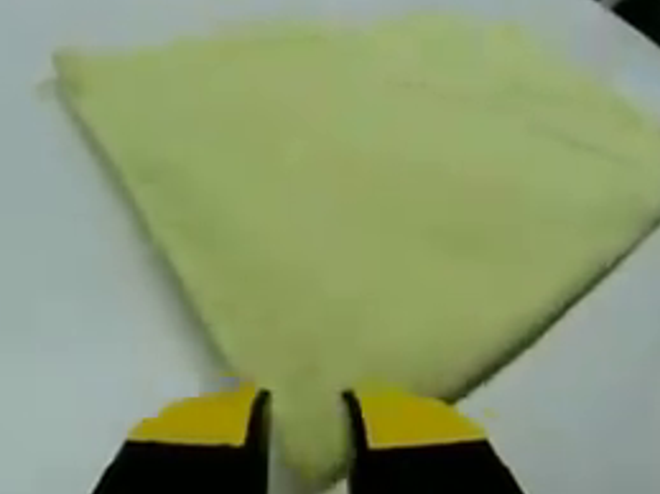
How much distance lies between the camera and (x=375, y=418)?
10.1 cm

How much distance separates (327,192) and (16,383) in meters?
0.139

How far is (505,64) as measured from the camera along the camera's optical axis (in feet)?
1.185

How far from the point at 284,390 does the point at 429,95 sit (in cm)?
20.5

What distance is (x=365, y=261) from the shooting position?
201 mm

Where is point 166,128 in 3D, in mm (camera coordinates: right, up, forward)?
(-70, 49, 219)

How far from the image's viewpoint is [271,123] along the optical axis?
0.790 ft

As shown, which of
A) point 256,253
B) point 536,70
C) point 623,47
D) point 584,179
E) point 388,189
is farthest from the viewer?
point 623,47

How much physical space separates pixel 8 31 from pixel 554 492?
329mm

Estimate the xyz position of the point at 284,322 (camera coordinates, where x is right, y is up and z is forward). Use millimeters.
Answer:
(-14, -24, 172)

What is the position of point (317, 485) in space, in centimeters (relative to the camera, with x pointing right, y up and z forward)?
(-0.3, -6.7, 14.1)

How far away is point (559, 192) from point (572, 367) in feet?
0.365

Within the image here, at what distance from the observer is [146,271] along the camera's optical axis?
6.82 inches

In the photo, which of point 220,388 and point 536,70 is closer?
point 220,388

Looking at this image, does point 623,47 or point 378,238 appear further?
point 623,47

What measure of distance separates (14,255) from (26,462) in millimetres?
73

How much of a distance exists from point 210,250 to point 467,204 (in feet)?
0.392

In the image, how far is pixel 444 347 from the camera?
0.182 m

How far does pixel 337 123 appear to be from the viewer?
255 mm

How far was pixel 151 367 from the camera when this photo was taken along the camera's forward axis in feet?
0.497

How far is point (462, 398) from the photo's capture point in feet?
0.562

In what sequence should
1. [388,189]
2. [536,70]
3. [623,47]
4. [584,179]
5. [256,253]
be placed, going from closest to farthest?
[256,253]
[388,189]
[584,179]
[536,70]
[623,47]

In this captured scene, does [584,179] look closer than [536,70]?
Yes
